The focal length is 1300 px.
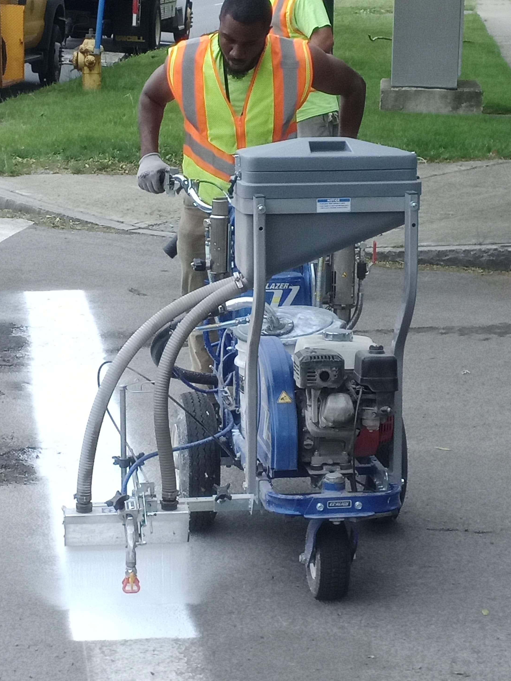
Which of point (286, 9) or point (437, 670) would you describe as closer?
point (437, 670)

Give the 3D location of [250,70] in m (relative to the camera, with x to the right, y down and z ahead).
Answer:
(-0.02, -0.95, 4.55)

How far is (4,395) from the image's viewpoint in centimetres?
606

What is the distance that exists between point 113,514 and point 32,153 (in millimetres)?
8351

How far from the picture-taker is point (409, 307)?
12.4ft

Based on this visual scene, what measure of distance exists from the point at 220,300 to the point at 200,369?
1353 millimetres

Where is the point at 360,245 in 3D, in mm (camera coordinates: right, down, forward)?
(397, -360, 4893)

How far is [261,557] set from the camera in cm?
438

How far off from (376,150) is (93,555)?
1477mm

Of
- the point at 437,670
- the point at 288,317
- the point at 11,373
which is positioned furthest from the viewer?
the point at 11,373

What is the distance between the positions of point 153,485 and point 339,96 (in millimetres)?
2816

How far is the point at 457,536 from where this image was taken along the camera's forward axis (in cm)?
463

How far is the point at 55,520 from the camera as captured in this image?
469cm

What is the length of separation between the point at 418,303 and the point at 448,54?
718 cm

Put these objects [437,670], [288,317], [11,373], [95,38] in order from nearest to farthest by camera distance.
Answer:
[437,670] < [288,317] < [11,373] < [95,38]

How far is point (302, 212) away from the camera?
3.62 metres

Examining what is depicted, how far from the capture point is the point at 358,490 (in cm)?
421

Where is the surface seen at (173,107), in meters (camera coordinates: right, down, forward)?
(-0.92, -2.62, 14.52)

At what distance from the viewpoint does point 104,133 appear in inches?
490

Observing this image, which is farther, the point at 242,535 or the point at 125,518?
the point at 242,535

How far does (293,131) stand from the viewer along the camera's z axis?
4.75 metres

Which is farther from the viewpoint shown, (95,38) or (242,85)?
(95,38)

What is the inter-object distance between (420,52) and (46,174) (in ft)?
16.8
